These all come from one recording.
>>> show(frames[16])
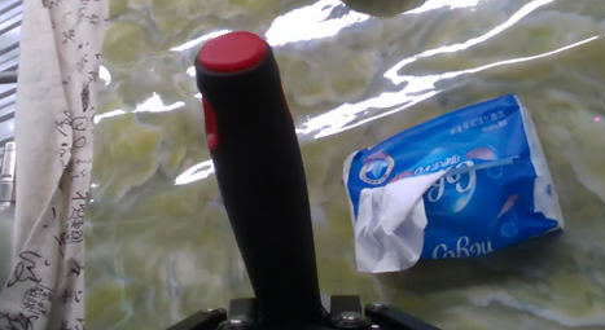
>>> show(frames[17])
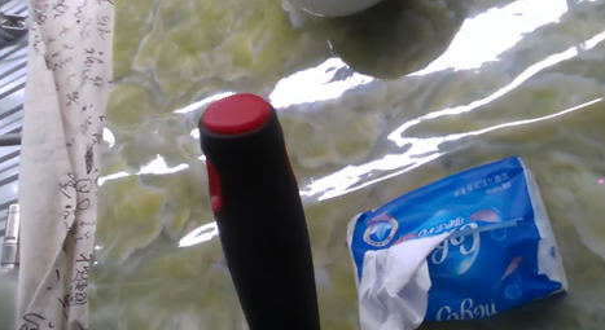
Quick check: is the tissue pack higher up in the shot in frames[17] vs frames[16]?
No
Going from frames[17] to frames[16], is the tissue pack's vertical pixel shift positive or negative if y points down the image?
Negative
